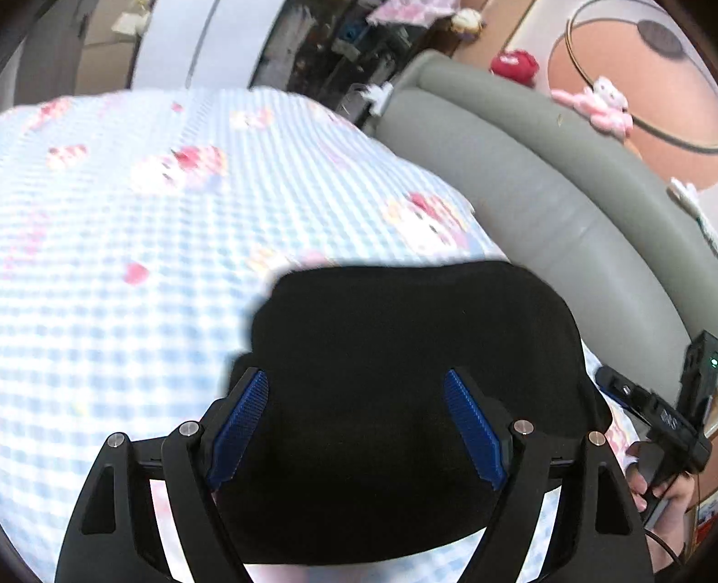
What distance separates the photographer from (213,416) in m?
0.079

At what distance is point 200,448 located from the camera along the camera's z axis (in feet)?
0.207

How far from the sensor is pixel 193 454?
60 mm

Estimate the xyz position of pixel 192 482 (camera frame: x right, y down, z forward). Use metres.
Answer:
(-0.040, 0.046, 0.047)

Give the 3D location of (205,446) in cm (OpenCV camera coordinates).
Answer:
(-4.4, 4.5, 6.3)

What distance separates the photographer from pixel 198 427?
2.70 inches

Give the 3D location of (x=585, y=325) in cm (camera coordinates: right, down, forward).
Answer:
(59.2, 8.7, 55.6)

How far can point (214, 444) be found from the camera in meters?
0.065

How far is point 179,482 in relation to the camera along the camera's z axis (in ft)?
0.150

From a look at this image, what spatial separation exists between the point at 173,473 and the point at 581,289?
2.700 ft

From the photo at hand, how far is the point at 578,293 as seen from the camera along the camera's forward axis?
0.576 metres

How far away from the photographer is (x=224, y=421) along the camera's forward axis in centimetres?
7.7

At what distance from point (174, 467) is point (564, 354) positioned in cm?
38.2

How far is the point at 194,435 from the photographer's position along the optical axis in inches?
2.55

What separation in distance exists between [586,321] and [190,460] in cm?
81.0
